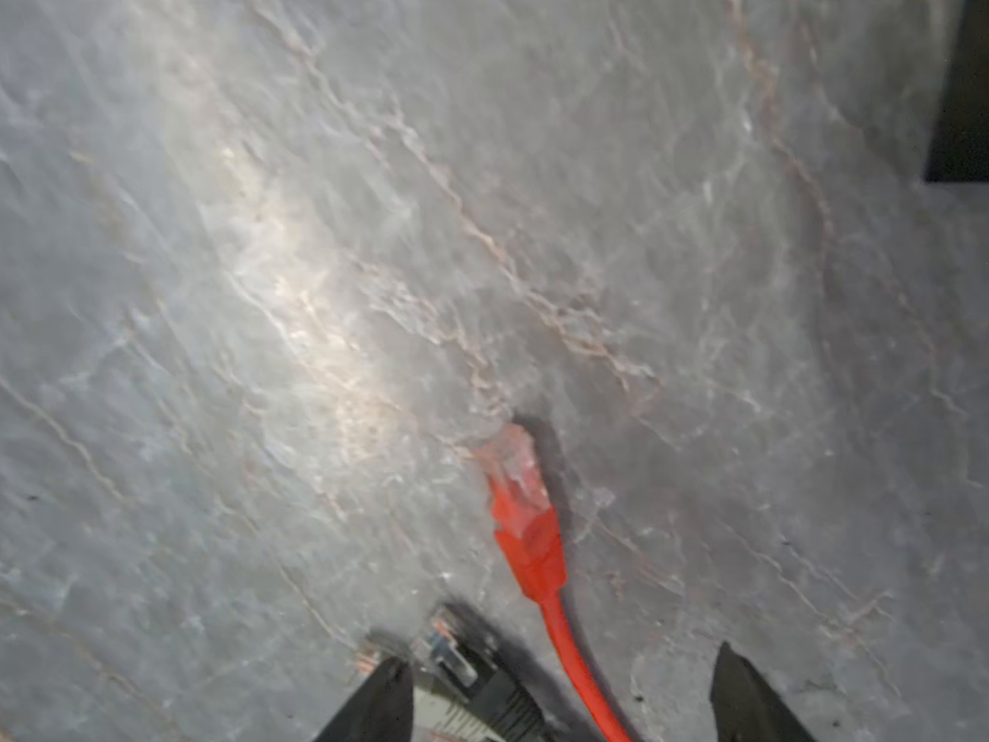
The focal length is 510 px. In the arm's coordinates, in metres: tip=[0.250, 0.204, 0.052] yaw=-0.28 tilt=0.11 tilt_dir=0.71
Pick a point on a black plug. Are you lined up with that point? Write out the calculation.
Black plug: pixel (456, 655)
Where the gripper would land: (547, 561)
Offset right in the picture ≈ -0.025 m
Offset up in the picture ≈ -0.030 m
Picture right, in the arm's axes = (cos(yaw), sin(yaw)) = (cos(-0.28), sin(-0.28)) = (0.961, -0.276)
Picture up, in the arm's axes = (-sin(yaw), cos(yaw)) = (0.276, 0.961)
Move = offset right * picture right + offset up * picture up = -0.025 * (0.961, -0.276) + (-0.030) * (0.276, 0.961) = (-0.032, -0.022) m
New position = tip + move = (0.250, 0.204) + (-0.032, -0.022) = (0.218, 0.182) m
Length of the move = sqrt((-0.032)^2 + (-0.022)^2) = 0.039 m
Lined up (within 0.02 m)? 0.039 >= 0.02, so no
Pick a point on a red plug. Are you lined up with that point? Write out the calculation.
Red plug: pixel (518, 492)
Where the gripper would land: (547, 561)
Offset right in the picture ≈ -0.007 m
Offset up in the picture ≈ 0.017 m
Picture right, in the arm's axes = (cos(yaw), sin(yaw)) = (cos(-0.28), sin(-0.28)) = (0.961, -0.276)
Picture up, in the arm's axes = (-sin(yaw), cos(yaw)) = (0.276, 0.961)
Move = offset right * picture right + offset up * picture up = -0.007 * (0.961, -0.276) + 0.017 * (0.276, 0.961) = (-0.002, 0.018) m
New position = tip + move = (0.250, 0.204) + (-0.002, 0.018) = (0.248, 0.222) m
Length of the move = sqrt((-0.002)^2 + 0.018^2) = 0.018 m
Lined up (within 0.02 m)? 0.018 < 0.02, so yes
